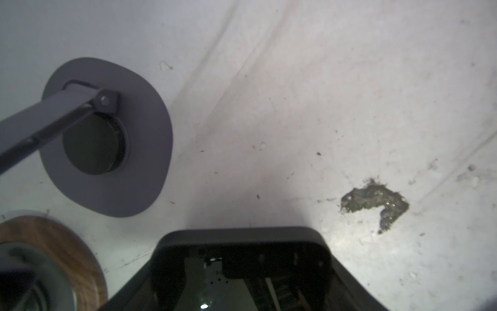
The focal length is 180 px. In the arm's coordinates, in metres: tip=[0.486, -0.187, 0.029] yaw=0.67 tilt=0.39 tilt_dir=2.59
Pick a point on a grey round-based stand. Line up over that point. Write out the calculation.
Grey round-based stand: pixel (119, 192)
Spot straight below the gripper: (244, 245)
Offset right in the image ≈ -0.074 m
Offset up in the image ≈ 0.028 m
Image right, in the arm's axes = (cos(yaw), sin(yaw)) = (cos(0.67), sin(0.67)) = (0.784, 0.621)
Image up, in the arm's axes = (-sin(yaw), cos(yaw)) = (-0.621, 0.784)
Move = offset right × image right + offset up × image up = -0.074 × (0.784, 0.621) + 0.028 × (-0.621, 0.784) = (-0.075, -0.024) m
Target = tip + move = (0.486, -0.187) + (-0.075, -0.024) = (0.411, -0.211) m
Length of the move = √((-0.075)² + (-0.024)²) = 0.079 m
Lined up before the move (within 0.02 m)? 0.079 ≥ 0.02, so no
